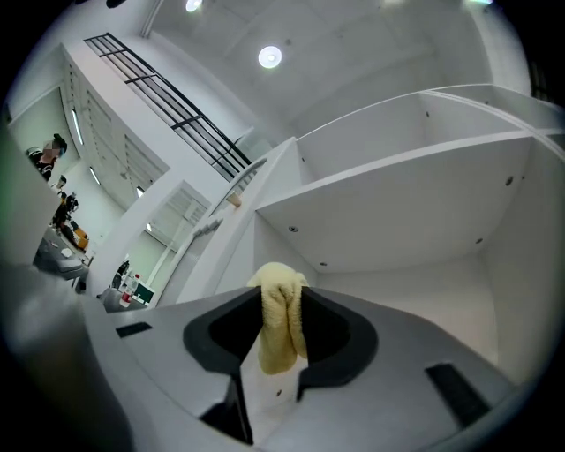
Estimate depth: the point at (224,229). Use centimeters. Just the number.
Answer:
17.8
What is the true 3D distance from the point at (336,309) to the point at (322,115) in centimeters? Just the number.
Answer:
374.0
Give me the depth of the point at (322,115). Use centimeters. Just the number.
Answer:
257.8
In this picture, how far from the camera is the point at (393,134) in centimeters? Just the number.
Answer:
26.0
how far is the point at (224,229) from the point at (308,267) in real life
Use centimeters. Just the number.
Answer:
19.5
How far is the point at (393,134) away from the point at (266,329) in centimeters? Just the number.
Answer:
48.7
What's the range from the camera to the point at (306,177) in centimeters? Just the number.
Answer:
37.1
